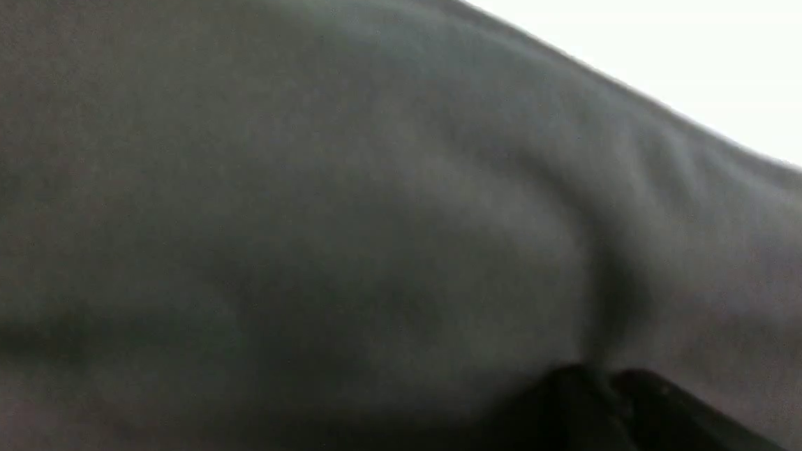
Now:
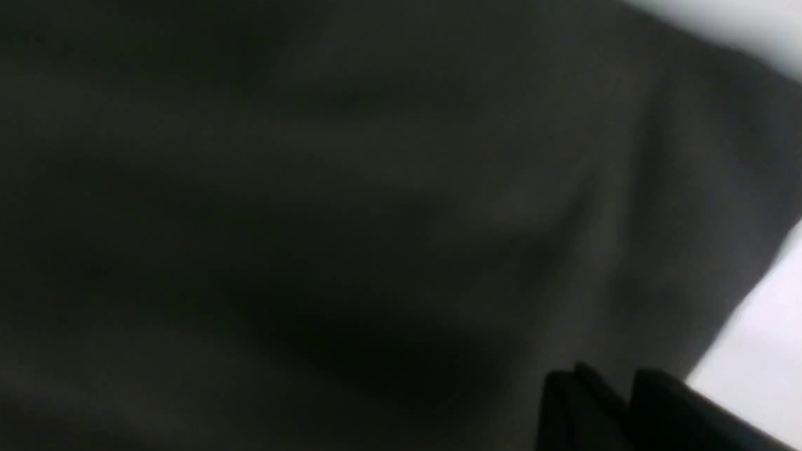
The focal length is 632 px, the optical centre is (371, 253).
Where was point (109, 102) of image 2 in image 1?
out of view
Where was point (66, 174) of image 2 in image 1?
out of view
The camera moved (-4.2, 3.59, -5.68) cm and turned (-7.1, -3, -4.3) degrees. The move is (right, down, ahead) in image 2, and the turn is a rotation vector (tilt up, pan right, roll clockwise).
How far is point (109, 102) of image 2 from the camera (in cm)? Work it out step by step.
In image 1: out of view, so can't triangulate
Estimated depth ≈ 19.1 cm
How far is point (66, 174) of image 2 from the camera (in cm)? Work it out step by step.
In image 1: out of view, so can't triangulate
Estimated depth ≈ 19.4 cm
